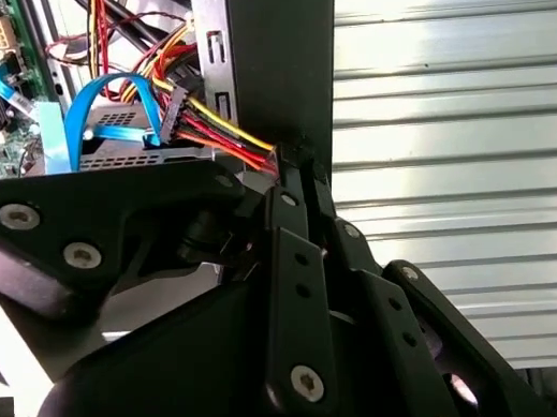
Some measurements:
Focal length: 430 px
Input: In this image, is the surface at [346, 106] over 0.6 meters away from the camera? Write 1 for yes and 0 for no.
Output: 0
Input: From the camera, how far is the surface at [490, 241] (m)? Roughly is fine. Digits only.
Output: 0.42
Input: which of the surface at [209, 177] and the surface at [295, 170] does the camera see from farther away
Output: surface at [295, 170]
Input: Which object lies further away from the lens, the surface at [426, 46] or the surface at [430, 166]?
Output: surface at [430, 166]
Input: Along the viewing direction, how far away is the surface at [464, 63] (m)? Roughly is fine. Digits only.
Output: 0.33
